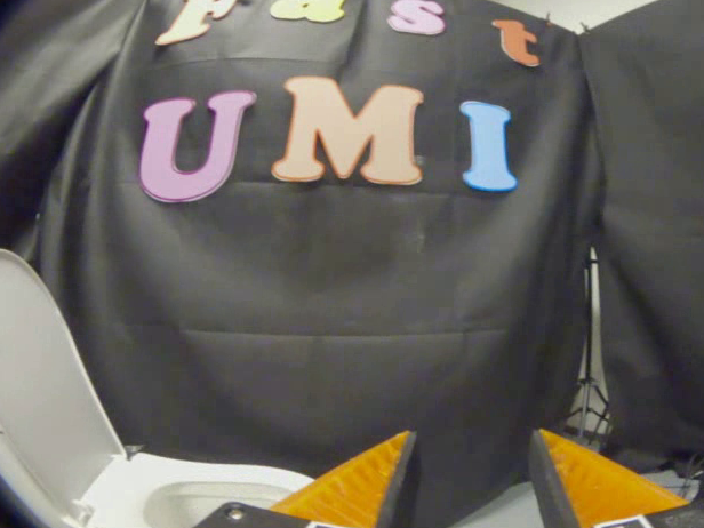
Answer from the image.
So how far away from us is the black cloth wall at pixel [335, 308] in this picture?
76.6 centimetres
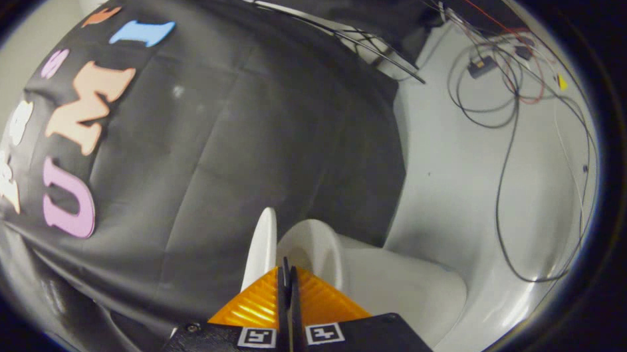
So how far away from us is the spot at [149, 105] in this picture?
43.6 centimetres
